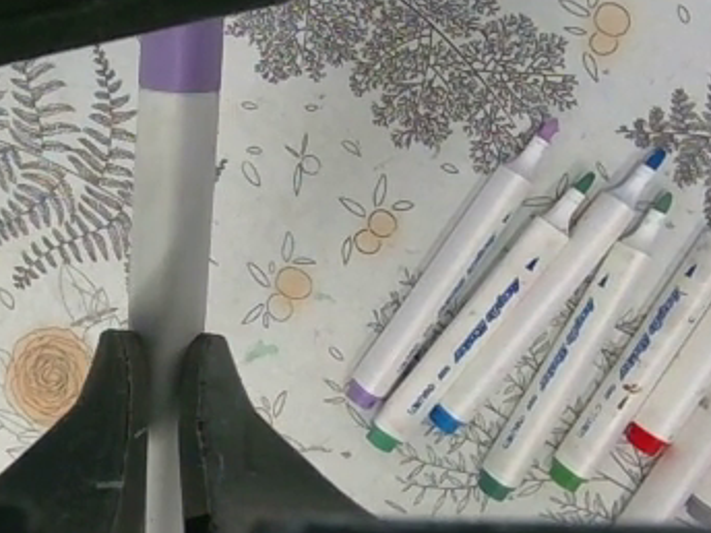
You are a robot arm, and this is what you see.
In this picture, how far from the camera is the pen at pixel (182, 203) (mm)? approx. 132 mm
Looking at this photo, is point (563, 1) or point (1, 15) farther from where the picture was taken? point (563, 1)
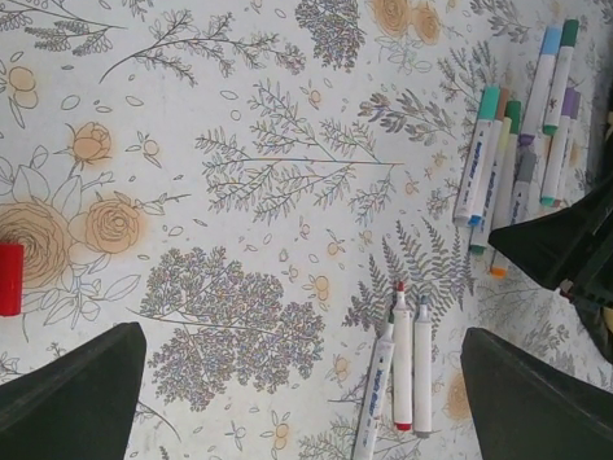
In this picture, how far from the camera is the tablecloth at pixel (253, 105) (mm)? approx. 323 mm
Looking at this photo, is point (311, 447) or point (528, 42) farther from where the picture was taken? point (528, 42)
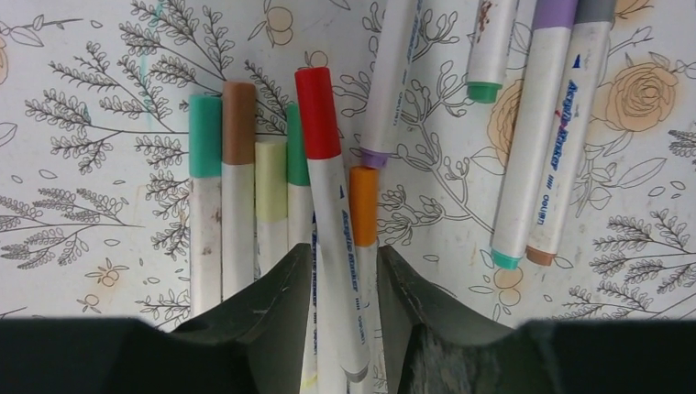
In this picture, how far from the camera is the orange cap at pixel (362, 204) (mm)? approx. 153 mm
Looking at this photo, is point (467, 279) or point (422, 2) farther from where the picture was taken? point (467, 279)
